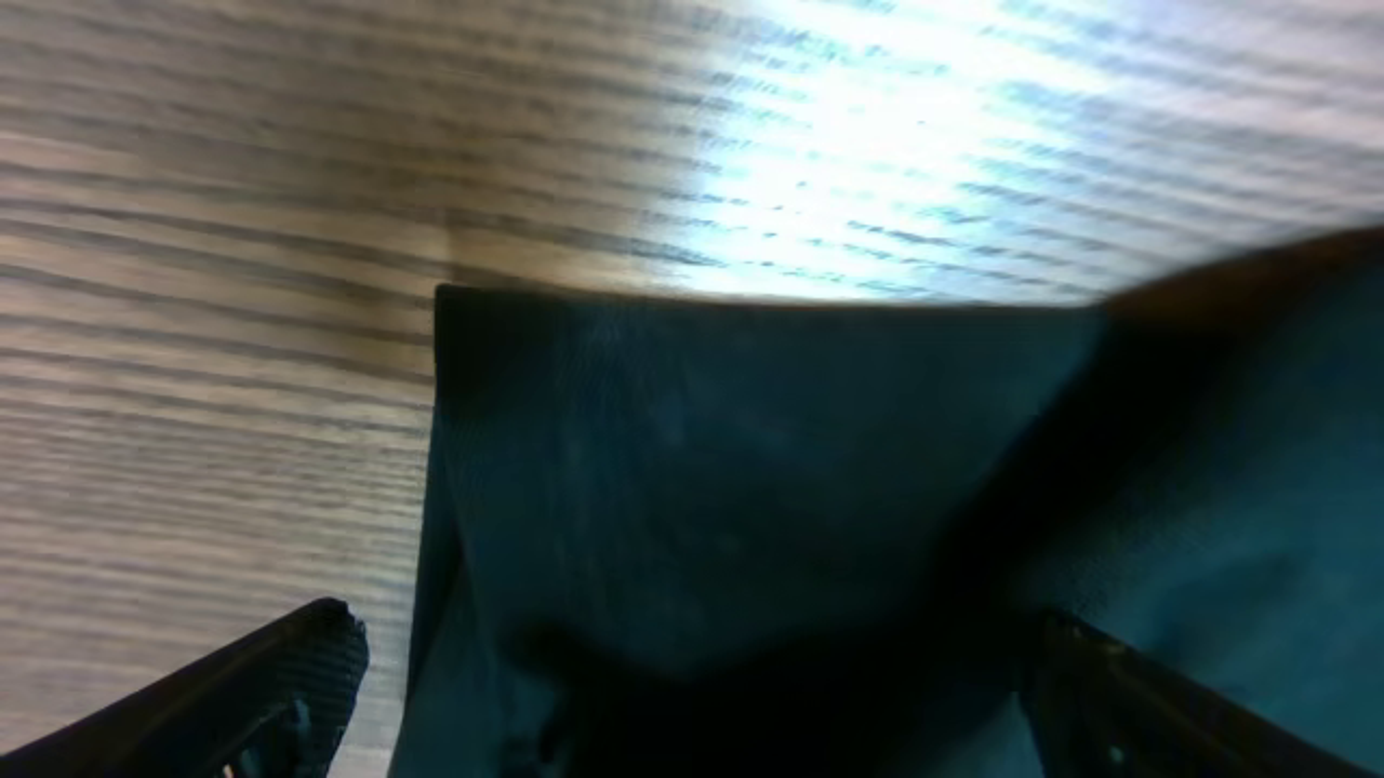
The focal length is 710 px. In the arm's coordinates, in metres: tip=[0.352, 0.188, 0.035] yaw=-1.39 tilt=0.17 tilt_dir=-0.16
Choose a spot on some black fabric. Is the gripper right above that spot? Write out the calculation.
Black fabric: at (770, 500)
Where the gripper would land: (678, 502)
Offset right in the image ≈ 0.017 m
Offset up in the image ≈ 0.000 m
Image right, in the arm's axes = (cos(yaw), sin(yaw)) = (cos(-1.39), sin(-1.39)) = (0.180, -0.984)
Image up, in the arm's axes = (-sin(yaw), cos(yaw)) = (0.984, 0.180)
Move = offset right * image right + offset up * image up = 0.017 * (0.180, -0.984) + 0.000 * (0.984, 0.180) = (0.003, -0.017) m
Target = tip + move = (0.352, 0.188) + (0.003, -0.017) = (0.355, 0.171) m
Distance to move = sqrt(0.003^2 + (-0.017)^2) = 0.017 m
Lined up (within 0.02 m)? 0.017 < 0.02, so yes
